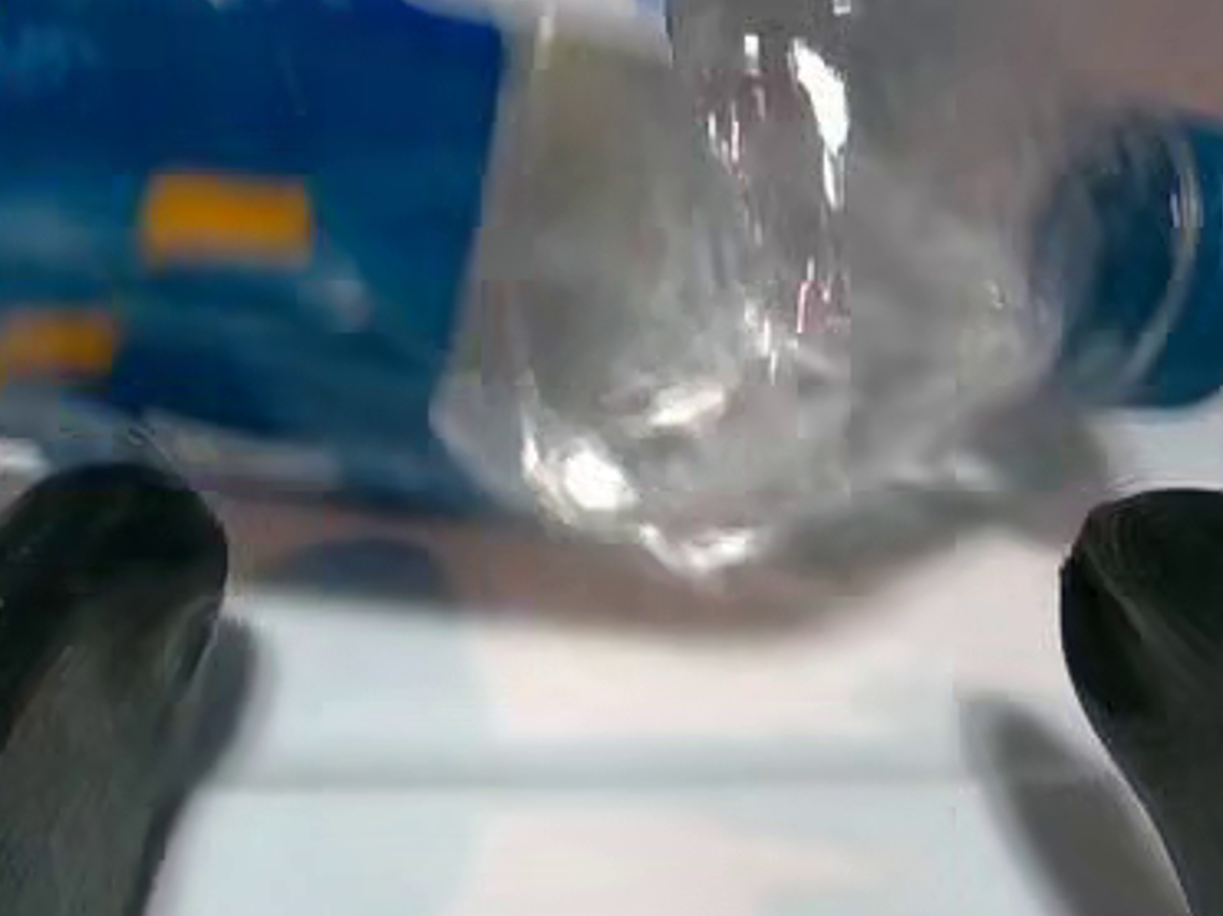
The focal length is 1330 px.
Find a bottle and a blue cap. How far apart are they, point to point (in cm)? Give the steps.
Bottle: at (67, 60), depth ~ 8.8 cm
Blue cap: at (1188, 205), depth ~ 11.3 cm
Gap across the image ~ 8.7 cm
Depth gap = 11.3 - 8.8 = 2.5 cm
Total distance = sqrt(gap across the image**2 + depth gap**2) = sqrt(8.7**2 + 2.5**2) = 9.1 cm
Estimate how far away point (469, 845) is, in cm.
10.8
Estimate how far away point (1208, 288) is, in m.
0.11
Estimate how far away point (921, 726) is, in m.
0.12
